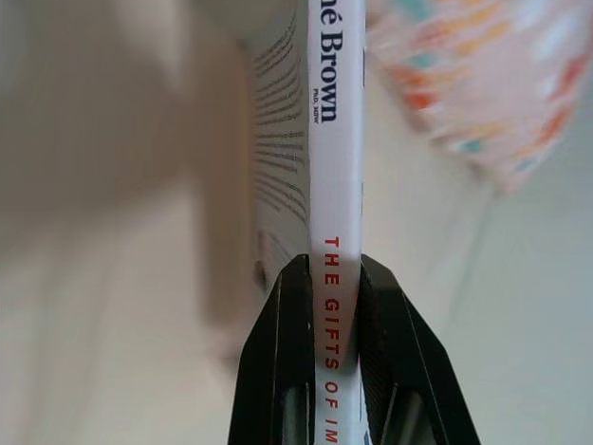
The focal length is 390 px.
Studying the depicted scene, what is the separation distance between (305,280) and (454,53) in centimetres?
25.2

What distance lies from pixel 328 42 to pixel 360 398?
8.2 cm

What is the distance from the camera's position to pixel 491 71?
285 mm

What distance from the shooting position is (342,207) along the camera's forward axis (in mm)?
84

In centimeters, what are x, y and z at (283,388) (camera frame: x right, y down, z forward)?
(-0.2, 2.8, 6.4)

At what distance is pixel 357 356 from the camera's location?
8.9 centimetres

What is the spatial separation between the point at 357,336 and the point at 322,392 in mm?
17

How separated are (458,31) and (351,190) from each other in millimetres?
227

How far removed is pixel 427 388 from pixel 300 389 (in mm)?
21

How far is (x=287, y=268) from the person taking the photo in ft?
0.30

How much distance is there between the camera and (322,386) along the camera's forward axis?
0.09 meters

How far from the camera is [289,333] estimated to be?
72mm

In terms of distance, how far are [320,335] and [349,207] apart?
3.0 cm

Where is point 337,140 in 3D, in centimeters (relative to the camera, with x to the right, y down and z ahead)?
(0.9, -1.7, 8.2)

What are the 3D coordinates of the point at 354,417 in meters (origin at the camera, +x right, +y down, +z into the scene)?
(0.014, 0.048, 0.094)

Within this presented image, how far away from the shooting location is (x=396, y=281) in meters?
0.09

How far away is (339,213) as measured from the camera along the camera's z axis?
84 millimetres

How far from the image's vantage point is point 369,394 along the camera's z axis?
0.08 meters
